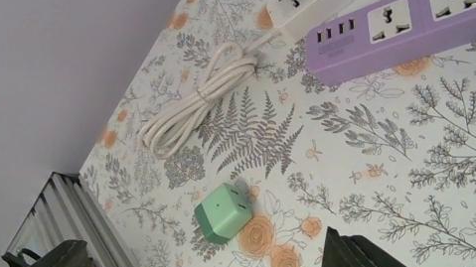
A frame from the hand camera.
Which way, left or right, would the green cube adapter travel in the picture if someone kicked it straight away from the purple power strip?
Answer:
left
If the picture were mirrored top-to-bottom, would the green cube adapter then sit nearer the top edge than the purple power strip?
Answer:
yes
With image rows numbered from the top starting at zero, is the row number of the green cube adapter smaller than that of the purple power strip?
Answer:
no
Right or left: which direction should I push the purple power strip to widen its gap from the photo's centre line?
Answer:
right
